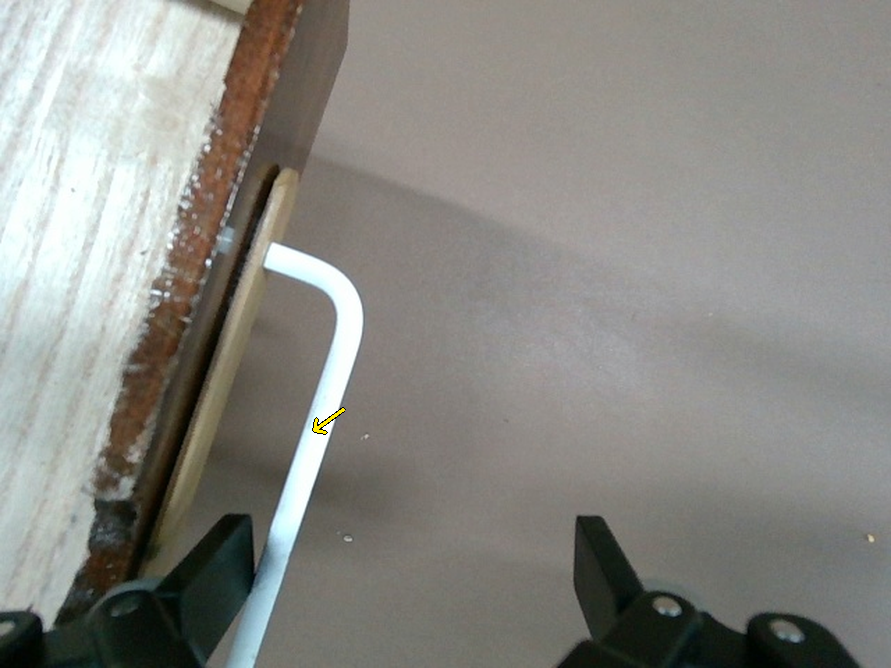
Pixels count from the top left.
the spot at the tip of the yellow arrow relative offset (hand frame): 0.025 m to the left, 0.041 m up and 0.022 m back
